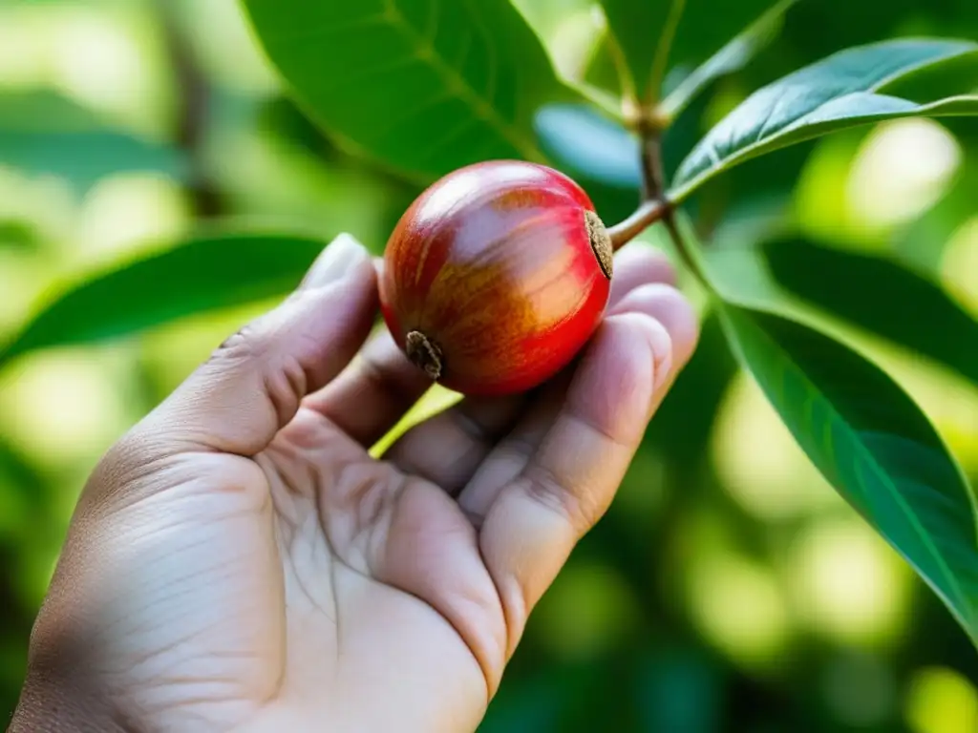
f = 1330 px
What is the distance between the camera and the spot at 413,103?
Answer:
32.7cm
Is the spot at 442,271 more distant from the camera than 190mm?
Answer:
yes
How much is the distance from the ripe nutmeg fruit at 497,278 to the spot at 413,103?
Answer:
7.1cm
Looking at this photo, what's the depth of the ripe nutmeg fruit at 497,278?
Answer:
27.8cm
